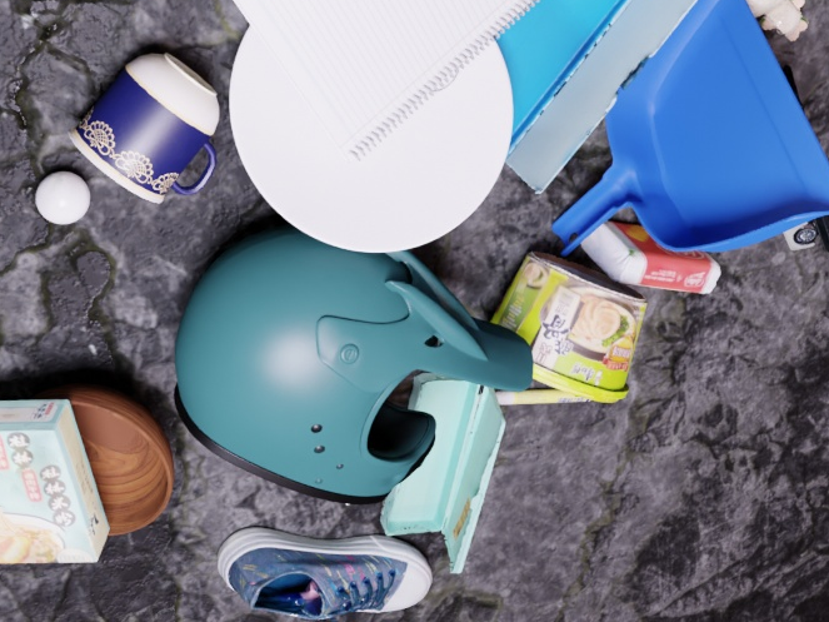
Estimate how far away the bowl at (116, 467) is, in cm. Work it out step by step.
Edge pixels: (67, 385), (139, 529)
Physical size ≈ 13.4 cm
Size in the image = √((139 - 67)² + (529 - 385)²) = 161 px
Focal length ≈ 1150 px
Depth = focal length × physical size / size in the image = 1150 × 13.4 / 161 = 95.7 cm
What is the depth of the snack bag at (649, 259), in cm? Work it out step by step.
Edge pixels: (587, 236), (712, 289)
Physical size ≈ 13.0 cm
Size in the image = √((712 - 587)² + (289 - 236)²) = 136 px
Depth = focal length × physical size / size in the image = 1150 × 13.0 / 136 = 109.9 cm
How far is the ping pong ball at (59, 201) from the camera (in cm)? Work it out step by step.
Edge pixels: (33, 198), (91, 198)
Physical size ≈ 4.4 cm
Size in the image = 91 - 33 = 58 px
Depth = focal length × physical size / size in the image = 1150 × 4.4 / 58 = 87.2 cm
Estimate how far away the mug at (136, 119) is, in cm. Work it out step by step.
Edge pixels: (106, 88), (211, 175)
Physical size ≈ 10.3 cm
Size in the image = √((211 - 106)² + (175 - 88)²) = 136 px
Depth = focal length × physical size / size in the image = 1150 × 10.3 / 136 = 87.1 cm
